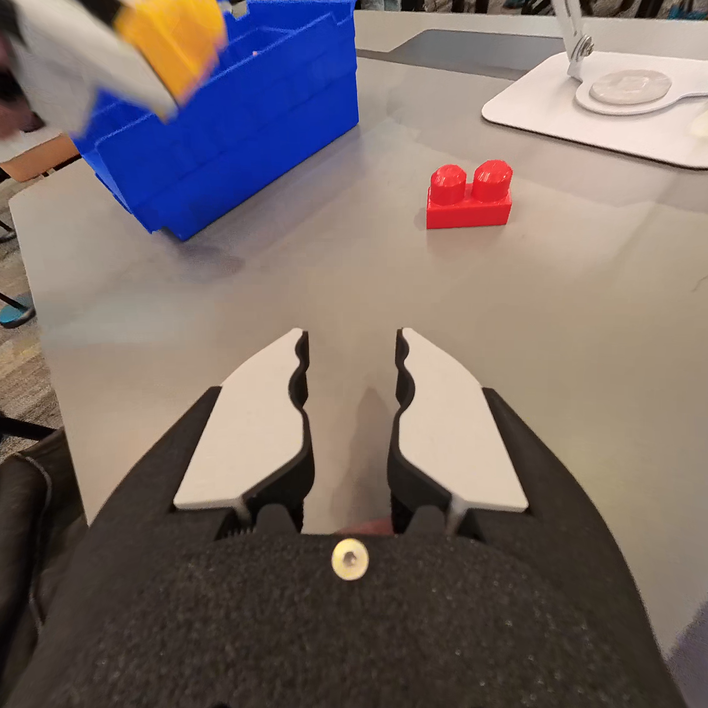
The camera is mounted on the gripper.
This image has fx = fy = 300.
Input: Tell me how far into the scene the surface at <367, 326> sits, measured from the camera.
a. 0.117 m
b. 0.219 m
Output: b
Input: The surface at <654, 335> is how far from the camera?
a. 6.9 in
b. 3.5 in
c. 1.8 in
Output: a
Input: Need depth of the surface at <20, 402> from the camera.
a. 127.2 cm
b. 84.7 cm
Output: a
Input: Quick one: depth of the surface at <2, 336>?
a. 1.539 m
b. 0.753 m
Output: a
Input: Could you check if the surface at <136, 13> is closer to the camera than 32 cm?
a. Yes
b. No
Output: a
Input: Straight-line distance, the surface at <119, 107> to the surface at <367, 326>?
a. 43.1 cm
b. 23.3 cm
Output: a
